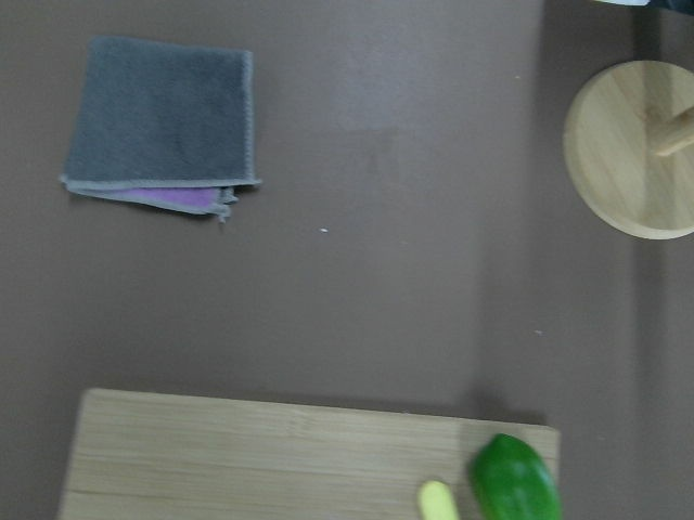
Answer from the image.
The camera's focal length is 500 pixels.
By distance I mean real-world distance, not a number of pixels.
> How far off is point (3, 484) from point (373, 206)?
319 millimeters
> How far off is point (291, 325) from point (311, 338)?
18 millimeters
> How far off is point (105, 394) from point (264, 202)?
172 millimeters
